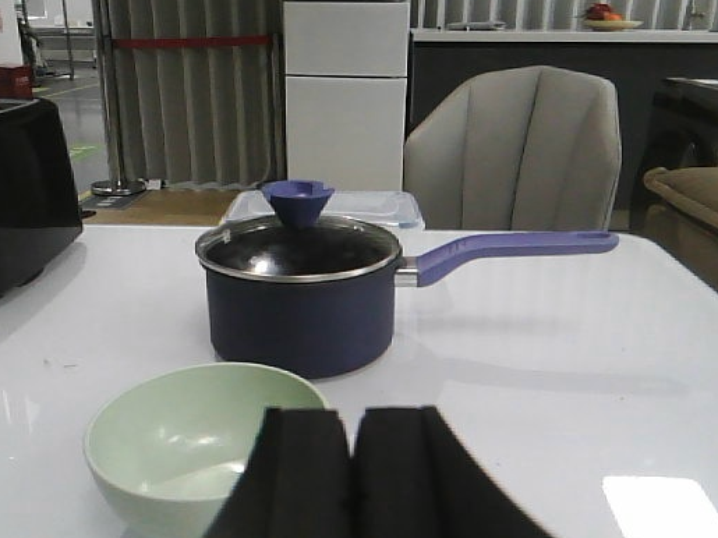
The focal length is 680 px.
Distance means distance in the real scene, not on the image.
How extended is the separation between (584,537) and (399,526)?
0.34 metres

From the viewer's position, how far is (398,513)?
9.0cm

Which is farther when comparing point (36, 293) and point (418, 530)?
point (36, 293)

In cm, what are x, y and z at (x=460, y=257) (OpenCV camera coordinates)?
(8.4, -1.0, 56.9)

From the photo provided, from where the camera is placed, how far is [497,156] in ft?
5.21

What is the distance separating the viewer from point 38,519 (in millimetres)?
390

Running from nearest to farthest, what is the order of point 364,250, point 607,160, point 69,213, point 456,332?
point 364,250 → point 456,332 → point 69,213 → point 607,160

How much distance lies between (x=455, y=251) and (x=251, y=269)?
0.553ft

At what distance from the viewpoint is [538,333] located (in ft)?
2.06

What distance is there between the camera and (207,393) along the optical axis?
0.45 metres

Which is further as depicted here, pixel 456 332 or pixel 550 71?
pixel 550 71

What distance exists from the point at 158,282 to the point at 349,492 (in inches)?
26.37

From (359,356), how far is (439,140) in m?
1.10

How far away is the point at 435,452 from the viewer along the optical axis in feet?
0.33

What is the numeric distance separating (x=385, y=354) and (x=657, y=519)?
24.7 cm

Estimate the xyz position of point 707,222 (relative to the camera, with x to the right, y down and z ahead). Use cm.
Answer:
(70.4, -9.4, 142.4)

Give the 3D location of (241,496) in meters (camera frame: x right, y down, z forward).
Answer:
(-0.015, 0.030, 0.089)

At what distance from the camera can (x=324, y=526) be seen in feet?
0.28

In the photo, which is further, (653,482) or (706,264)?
(706,264)

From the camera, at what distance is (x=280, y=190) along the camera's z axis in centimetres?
56.6

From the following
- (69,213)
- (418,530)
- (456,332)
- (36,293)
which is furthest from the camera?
(69,213)

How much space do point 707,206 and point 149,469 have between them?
1332 mm

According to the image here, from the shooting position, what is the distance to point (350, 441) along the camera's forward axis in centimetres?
47.3
